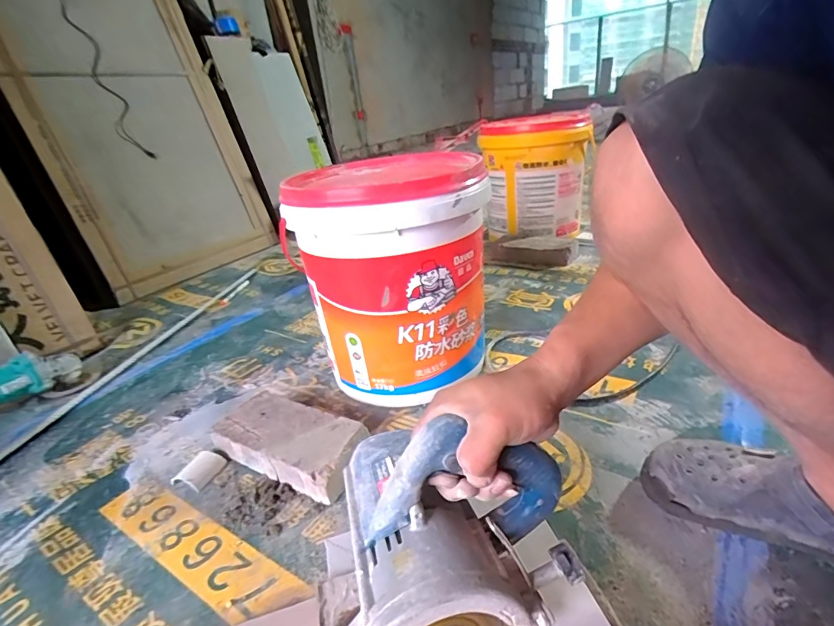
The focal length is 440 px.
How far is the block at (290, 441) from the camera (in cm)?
61.5
